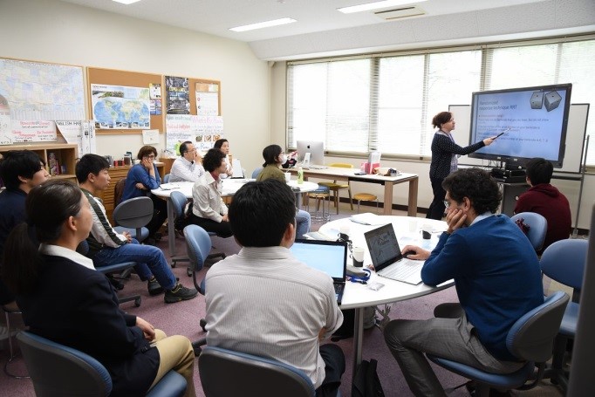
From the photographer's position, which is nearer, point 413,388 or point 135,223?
point 413,388

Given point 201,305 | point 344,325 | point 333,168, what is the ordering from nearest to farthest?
point 344,325 < point 201,305 < point 333,168

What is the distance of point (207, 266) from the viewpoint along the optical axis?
4.15m

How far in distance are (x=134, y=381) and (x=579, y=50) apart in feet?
20.5

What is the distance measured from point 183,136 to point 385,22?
3663mm

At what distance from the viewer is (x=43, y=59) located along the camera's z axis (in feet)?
16.0

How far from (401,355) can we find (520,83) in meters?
5.17

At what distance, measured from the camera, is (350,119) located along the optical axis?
734cm

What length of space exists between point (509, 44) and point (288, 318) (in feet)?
19.5

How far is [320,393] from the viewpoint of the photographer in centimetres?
144

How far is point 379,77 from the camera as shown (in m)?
6.92

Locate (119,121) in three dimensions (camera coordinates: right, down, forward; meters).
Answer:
(-2.54, -1.10, 5.71)

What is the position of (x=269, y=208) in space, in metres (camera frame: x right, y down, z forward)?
(-0.09, 0.03, 1.32)

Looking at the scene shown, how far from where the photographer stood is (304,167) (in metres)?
6.42

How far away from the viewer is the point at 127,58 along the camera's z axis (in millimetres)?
5762

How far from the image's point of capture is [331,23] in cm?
616

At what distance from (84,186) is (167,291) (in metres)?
1.08

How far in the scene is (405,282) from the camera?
199 centimetres

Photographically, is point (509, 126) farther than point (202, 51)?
No

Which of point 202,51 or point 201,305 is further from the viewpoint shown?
point 202,51

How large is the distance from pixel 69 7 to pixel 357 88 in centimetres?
452

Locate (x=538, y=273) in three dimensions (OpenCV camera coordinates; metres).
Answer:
(1.03, 0.32, 1.71)

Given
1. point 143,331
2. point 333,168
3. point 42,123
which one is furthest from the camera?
point 333,168
